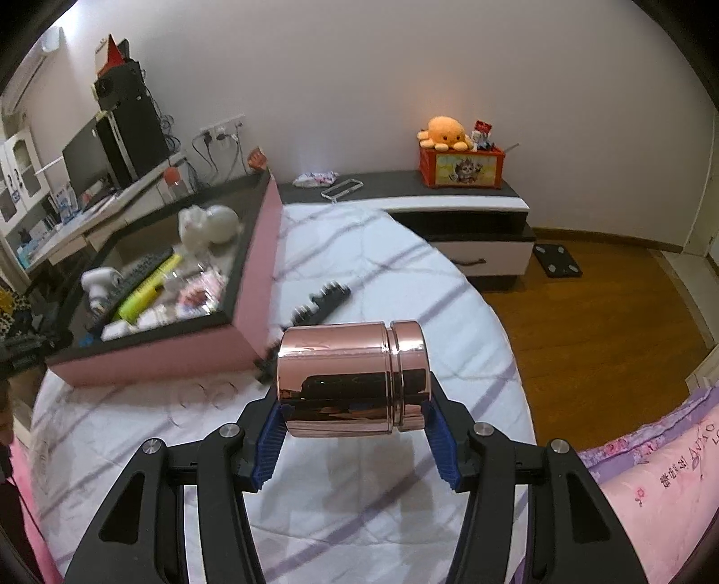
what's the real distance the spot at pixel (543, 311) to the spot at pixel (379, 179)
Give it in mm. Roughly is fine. 890
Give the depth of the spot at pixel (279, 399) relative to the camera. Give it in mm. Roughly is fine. 87
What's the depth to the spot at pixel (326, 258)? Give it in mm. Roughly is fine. 245
